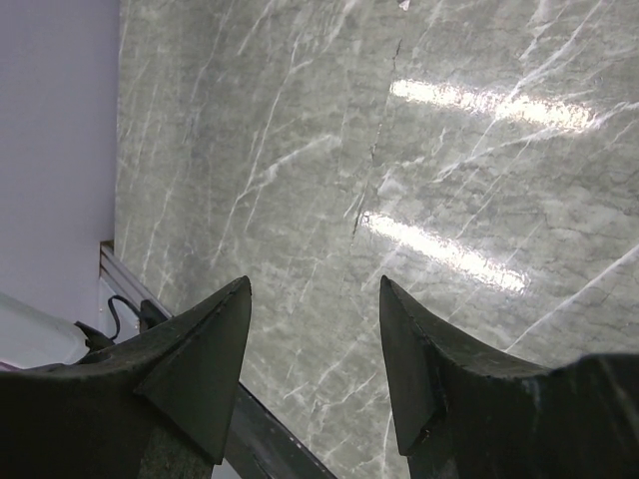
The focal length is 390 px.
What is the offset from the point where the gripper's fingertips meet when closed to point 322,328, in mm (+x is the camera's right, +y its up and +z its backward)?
(1, -67, -219)

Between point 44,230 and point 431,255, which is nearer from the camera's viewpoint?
point 431,255

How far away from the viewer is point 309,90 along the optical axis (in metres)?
0.34

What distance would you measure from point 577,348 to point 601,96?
14.2 centimetres

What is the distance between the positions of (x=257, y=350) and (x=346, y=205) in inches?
8.45

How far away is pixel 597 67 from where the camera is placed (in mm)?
206

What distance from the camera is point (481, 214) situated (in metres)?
0.26

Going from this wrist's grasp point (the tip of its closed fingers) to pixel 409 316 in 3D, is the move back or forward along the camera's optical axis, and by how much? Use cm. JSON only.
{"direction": "back", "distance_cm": 4.9}

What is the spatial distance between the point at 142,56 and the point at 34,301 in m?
0.48

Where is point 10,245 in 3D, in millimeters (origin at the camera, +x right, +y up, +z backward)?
(-521, -14, -637)

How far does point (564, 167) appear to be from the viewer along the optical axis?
0.729 feet

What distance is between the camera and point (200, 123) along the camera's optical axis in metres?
0.47

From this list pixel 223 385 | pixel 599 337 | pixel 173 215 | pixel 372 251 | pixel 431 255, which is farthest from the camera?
pixel 173 215

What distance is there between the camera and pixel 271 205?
39.7 centimetres

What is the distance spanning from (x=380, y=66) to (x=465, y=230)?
13.8 centimetres

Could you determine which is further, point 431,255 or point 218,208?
point 218,208

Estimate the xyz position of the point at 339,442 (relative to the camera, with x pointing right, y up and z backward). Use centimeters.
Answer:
(1.2, -19.6, -37.2)

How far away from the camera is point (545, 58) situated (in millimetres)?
222

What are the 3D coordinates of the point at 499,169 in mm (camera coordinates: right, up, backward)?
(109, 43, -246)

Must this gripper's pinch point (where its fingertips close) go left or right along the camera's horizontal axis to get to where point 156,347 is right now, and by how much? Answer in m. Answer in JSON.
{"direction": "left", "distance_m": 0.030}

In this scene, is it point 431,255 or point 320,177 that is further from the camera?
point 320,177

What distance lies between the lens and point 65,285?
28.49 inches

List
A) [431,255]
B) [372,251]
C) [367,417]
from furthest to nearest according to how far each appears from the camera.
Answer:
[367,417], [372,251], [431,255]

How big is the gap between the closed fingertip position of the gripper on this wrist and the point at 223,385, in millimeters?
52

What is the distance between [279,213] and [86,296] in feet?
1.90

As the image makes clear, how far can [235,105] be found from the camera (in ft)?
1.37

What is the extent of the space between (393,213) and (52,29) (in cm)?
59.9
